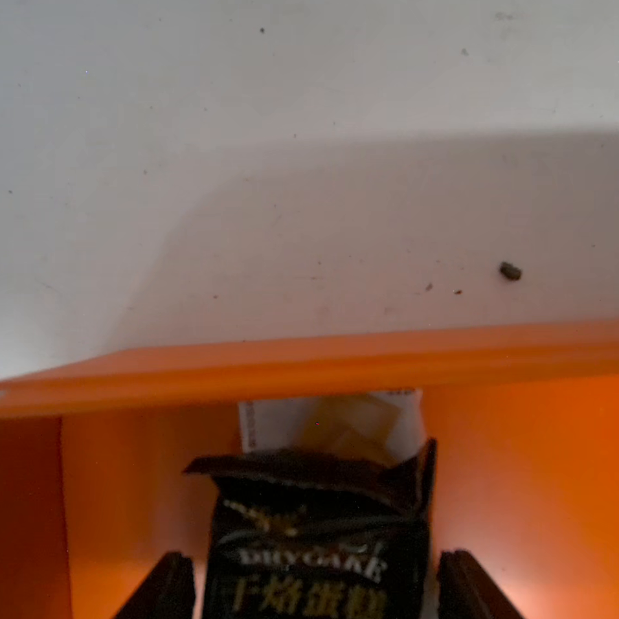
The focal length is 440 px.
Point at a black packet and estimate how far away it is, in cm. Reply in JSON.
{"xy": [318, 552], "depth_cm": 8.2}
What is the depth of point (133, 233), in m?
0.114
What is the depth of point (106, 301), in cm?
11.5
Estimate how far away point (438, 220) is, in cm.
11.1
